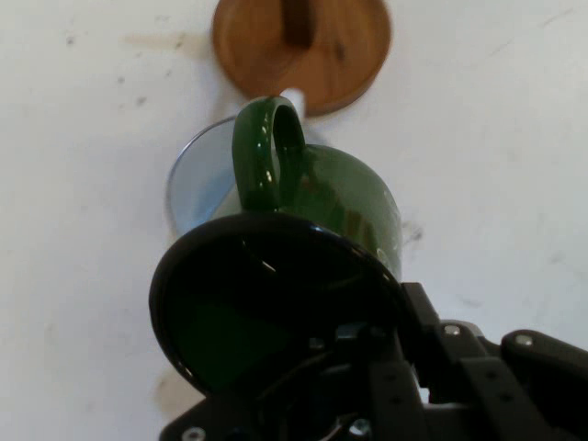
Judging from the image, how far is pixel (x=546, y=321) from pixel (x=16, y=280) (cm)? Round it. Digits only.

39

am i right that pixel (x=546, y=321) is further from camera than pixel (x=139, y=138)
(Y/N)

N.

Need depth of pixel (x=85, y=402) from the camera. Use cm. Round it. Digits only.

39

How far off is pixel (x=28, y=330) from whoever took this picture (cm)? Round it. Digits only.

41

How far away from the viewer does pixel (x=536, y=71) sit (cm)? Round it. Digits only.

46

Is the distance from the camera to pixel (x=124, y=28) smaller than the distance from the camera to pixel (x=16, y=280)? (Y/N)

N.

